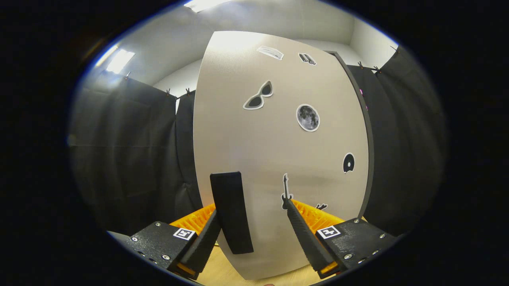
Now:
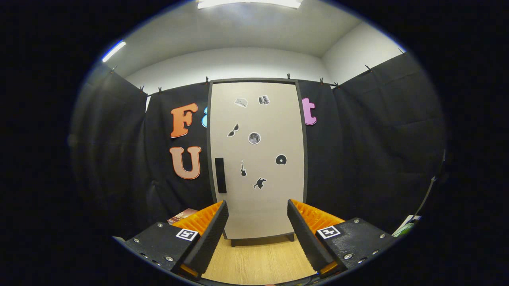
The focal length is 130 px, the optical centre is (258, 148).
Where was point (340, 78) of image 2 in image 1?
[377, 61]
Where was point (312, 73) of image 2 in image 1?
[348, 60]
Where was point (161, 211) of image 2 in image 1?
hidden
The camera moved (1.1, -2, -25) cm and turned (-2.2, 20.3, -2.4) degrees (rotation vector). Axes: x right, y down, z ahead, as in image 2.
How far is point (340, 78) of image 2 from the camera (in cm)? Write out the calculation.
In image 1: (377, 61)
Lens distortion: too large to triangulate
Depth by eye ≈ 118.7 cm
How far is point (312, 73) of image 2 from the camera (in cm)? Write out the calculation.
In image 1: (348, 60)
Lens distortion: too large to triangulate
Depth by eye ≈ 141.1 cm
